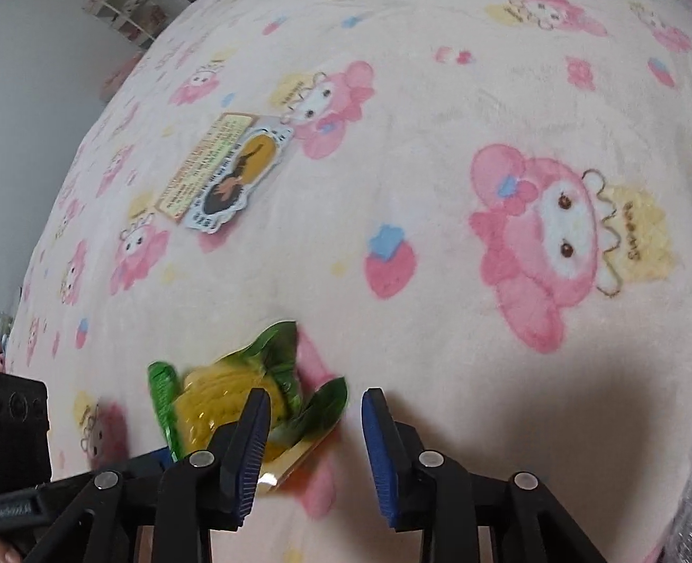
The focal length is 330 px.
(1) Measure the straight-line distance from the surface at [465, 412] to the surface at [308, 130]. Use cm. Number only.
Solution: 18.5
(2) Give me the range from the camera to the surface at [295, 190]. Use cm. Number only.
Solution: 18.6
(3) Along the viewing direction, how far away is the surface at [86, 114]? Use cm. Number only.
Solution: 131.2
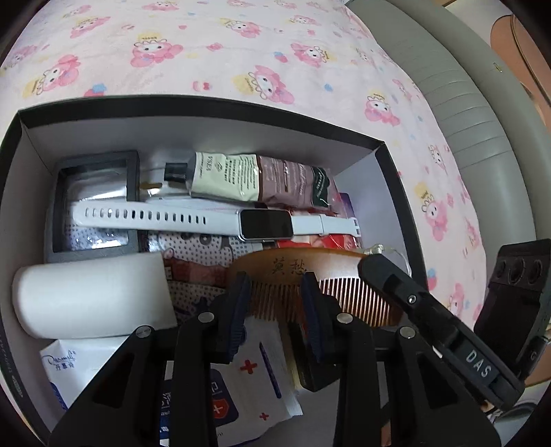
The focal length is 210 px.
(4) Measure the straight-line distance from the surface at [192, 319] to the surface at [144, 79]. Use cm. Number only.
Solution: 26.2
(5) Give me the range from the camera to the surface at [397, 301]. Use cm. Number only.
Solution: 10.4
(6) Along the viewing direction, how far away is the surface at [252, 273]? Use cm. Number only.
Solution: 12.4
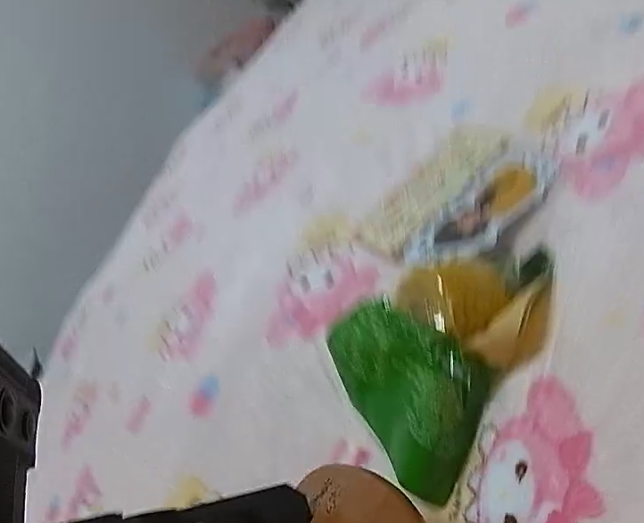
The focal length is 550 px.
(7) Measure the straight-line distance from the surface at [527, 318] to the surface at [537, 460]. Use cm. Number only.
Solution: 6.6
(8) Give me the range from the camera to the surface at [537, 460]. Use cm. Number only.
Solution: 18.7
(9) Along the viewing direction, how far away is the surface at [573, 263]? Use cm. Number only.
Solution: 23.2
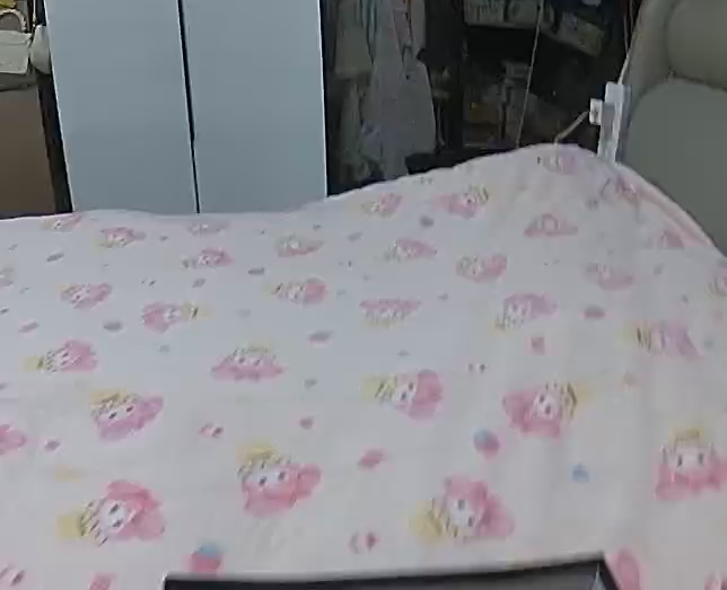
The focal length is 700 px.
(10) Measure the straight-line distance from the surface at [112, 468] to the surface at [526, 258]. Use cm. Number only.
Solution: 67.2
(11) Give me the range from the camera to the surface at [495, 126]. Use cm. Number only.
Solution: 208.8
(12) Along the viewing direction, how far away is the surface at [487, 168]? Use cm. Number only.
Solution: 128.9
